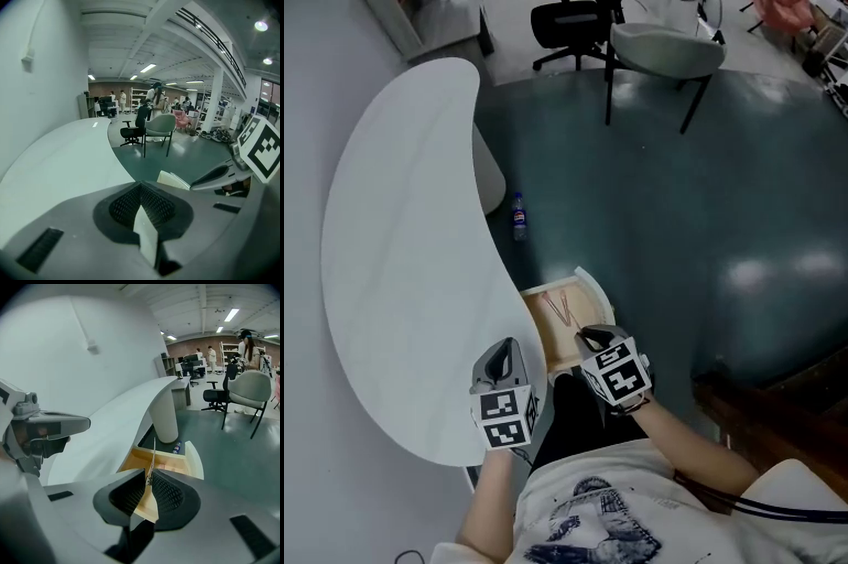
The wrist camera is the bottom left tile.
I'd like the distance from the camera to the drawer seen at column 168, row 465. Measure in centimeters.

That's 31.7 cm.

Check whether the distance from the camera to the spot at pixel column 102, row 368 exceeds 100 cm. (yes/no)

no

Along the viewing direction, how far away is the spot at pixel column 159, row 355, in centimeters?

140.4 cm or so.

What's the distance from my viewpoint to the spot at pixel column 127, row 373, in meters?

0.922 m from the camera.

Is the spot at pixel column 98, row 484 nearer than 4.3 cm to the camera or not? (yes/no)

no

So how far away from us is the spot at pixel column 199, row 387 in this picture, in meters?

Looks like 2.460 m.

